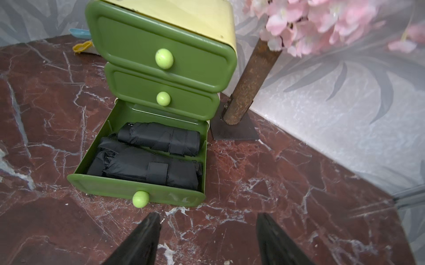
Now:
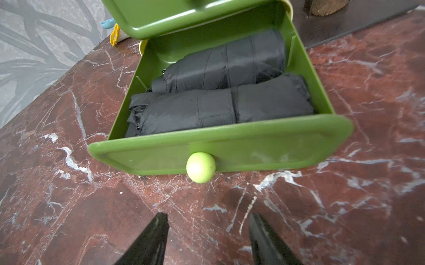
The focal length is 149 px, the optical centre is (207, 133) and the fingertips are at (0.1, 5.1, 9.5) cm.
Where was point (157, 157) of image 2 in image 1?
[113, 188]
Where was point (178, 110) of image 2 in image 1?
[137, 165]
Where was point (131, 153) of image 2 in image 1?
[96, 183]
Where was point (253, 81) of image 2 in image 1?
[181, 154]
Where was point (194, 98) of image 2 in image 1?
[148, 160]
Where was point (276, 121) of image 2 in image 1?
[181, 189]
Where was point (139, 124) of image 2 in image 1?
[108, 164]
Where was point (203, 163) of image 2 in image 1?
[143, 198]
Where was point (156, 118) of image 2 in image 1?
[122, 165]
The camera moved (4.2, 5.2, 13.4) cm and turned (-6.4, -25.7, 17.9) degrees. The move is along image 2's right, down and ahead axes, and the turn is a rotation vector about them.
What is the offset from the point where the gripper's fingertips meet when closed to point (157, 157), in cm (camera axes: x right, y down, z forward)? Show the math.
In image 1: (113, 188)
Lens distortion: small
Corrected for the turn = (113, 188) rotated by (6.4, 25.7, -17.9) degrees = (206, 176)
Disparity in x = 206 - 157 = 49 px
Pixels from centre = 206 - 207 = -1 px
Depth = (focal length × move right - pixels from centre × move ahead) / disparity = (149 × 4.2 - (-1) × 13.4) / 49 = (625.8 - (-13.4)) / 49 = 639.2 / 49 = 13.0 cm
Right of the camera = (x - centre x) × depth / focal length = (157 - 207) × 13.0 / 149 = -4.4 cm
Down from the camera = (y - centre y) × depth / focal length = (157 - 133) × 13.0 / 149 = 2.1 cm
From the fingertips = (right, down, depth) - fingertips = (-4.4, 2.1, 13.0) - (0.1, 5.1, 9.5) = (-4.5, -3.0, 3.5) cm
Between the fingers? no
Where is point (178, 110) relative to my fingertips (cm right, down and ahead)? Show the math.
In image 1: (137, 165)
Lens distortion: small, but non-square pixels can throw off triangulation
Depth by eye ≈ 13.1 cm
Right of the camera = (x - centre x) × depth / focal length = (178 - 207) × 13.1 / 149 = -2.5 cm
Down from the camera = (y - centre y) × depth / focal length = (110 - 133) × 13.1 / 149 = -2.0 cm
From the fingertips = (right, down, depth) - fingertips = (-2.5, -2.0, 13.1) - (0.1, 5.1, 9.5) = (-2.6, -7.1, 3.6) cm
Between the fingers? no
